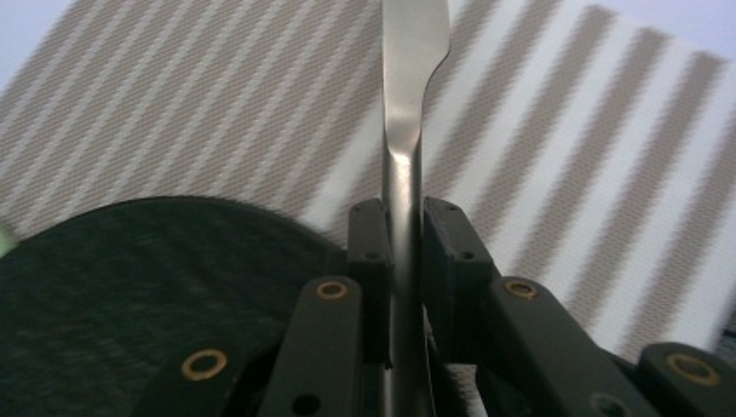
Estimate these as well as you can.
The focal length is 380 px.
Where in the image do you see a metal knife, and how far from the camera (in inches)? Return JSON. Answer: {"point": [410, 105], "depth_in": 4.3}
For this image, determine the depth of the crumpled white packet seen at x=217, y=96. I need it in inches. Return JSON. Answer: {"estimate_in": null}
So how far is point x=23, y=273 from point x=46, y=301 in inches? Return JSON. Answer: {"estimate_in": 0.5}
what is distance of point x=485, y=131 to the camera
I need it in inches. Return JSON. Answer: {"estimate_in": 5.9}
